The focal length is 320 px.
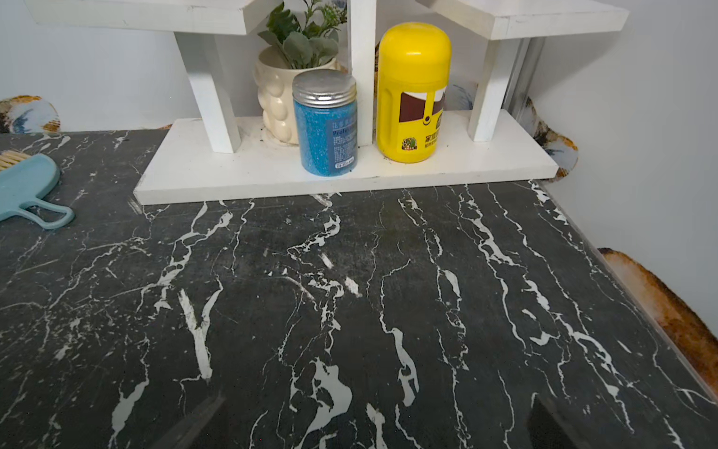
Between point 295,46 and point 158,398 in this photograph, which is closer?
point 158,398

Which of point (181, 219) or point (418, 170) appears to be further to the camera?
point (418, 170)

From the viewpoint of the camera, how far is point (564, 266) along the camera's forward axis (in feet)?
0.922

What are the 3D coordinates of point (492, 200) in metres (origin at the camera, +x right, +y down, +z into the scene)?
(0.152, -0.024, 0.348)

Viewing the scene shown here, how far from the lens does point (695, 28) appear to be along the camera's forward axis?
0.740 feet

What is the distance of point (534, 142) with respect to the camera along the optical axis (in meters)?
0.402

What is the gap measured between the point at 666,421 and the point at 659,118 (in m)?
0.222

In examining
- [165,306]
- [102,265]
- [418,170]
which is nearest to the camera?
[165,306]

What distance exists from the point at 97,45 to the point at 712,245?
2.186 ft

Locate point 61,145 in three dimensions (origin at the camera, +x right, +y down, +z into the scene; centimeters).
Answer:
(-36.8, -9.1, 42.5)

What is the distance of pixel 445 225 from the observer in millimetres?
320

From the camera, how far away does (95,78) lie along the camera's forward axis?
45.0 centimetres

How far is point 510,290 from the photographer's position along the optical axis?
26.3 centimetres

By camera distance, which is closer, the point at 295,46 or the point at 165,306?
the point at 165,306

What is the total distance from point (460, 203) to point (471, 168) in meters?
0.052

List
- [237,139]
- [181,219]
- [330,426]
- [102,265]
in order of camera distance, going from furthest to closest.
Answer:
[237,139] → [181,219] → [102,265] → [330,426]

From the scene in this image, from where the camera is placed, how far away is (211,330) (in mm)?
242

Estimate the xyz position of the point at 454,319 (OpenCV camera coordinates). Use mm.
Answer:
(76, 70, 244)

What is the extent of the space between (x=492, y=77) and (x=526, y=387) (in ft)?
0.979

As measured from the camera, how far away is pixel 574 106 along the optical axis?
355mm

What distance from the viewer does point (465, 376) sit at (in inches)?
8.40

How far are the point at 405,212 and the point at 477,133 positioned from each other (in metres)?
0.156

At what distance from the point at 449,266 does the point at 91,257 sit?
316mm
